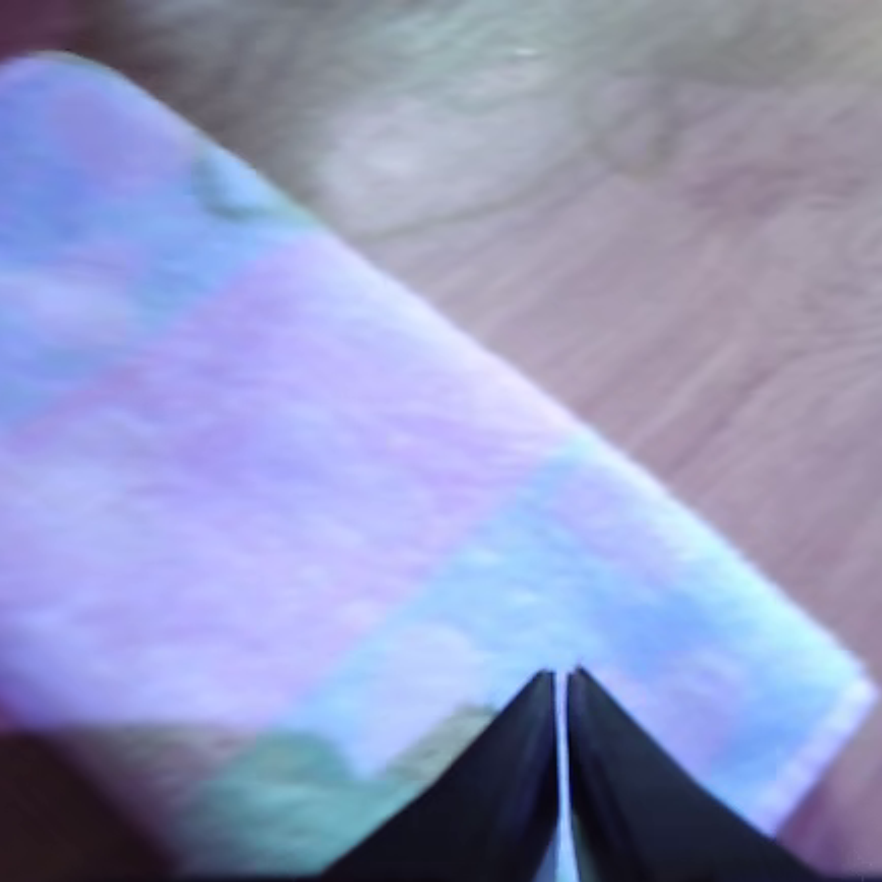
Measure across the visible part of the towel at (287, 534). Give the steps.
Physical size ≈ 12.3 cm
Opposite edges: (95, 780), (450, 327)
Apparent size = √((450 − 95)² + (780 − 327)²) = 576 px
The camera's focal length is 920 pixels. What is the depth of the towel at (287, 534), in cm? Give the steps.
Distance from the camera = focal length × physical size / apparent size = 920 × 12.3 / 576 = 19.6 cm
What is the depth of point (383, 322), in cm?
21.8
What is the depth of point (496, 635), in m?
0.180
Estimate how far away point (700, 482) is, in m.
0.233
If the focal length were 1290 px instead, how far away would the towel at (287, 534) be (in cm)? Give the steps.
Distance from the camera = focal length × physical size / apparent size = 1290 × 12.3 / 576 = 27.5 cm
